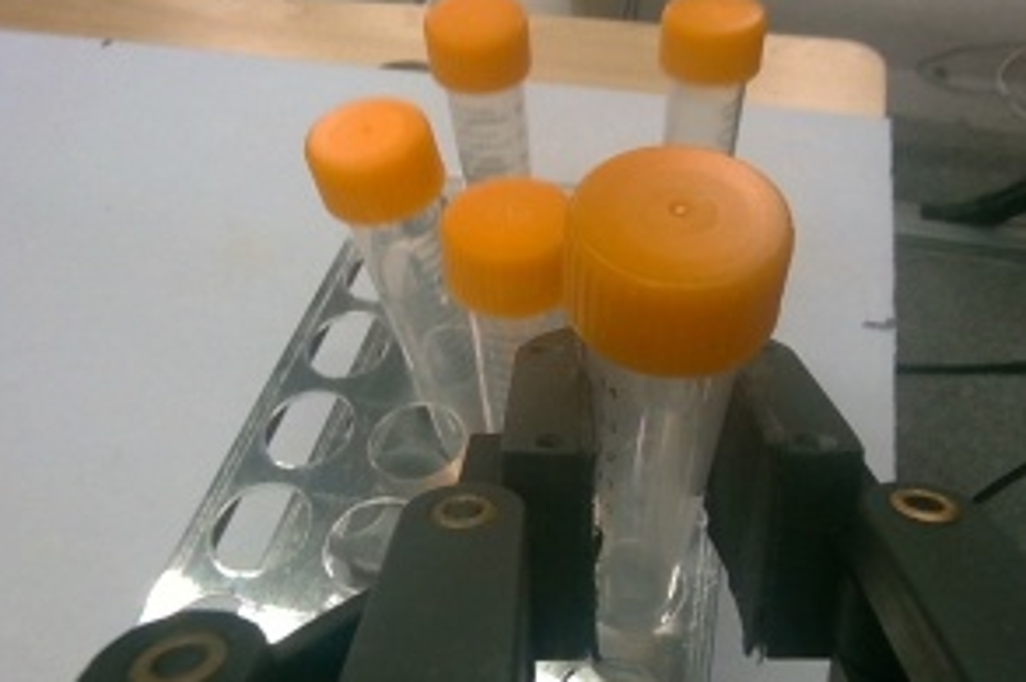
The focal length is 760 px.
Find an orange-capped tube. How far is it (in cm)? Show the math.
Location: (712, 50)
Edge pixels: (664, 64), (755, 74)
Span in pixels = √((755 - 664)² + (74 - 64)²) = 92 px
Physical span ≈ 1.8 cm
Depth = focal length · physical span / span in pixels = 760 · 1.8 / 92 = 14.9 cm
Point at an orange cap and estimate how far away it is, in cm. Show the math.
Location: (474, 22)
Edge pixels: (428, 41), (527, 41)
Span in pixels = 527 - 428 = 99 px
Physical span ≈ 1.9 cm
Depth = focal length · physical span / span in pixels = 760 · 1.9 / 99 = 14.6 cm
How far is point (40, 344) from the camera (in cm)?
27.6
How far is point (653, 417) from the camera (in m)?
0.082
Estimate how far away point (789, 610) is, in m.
0.082
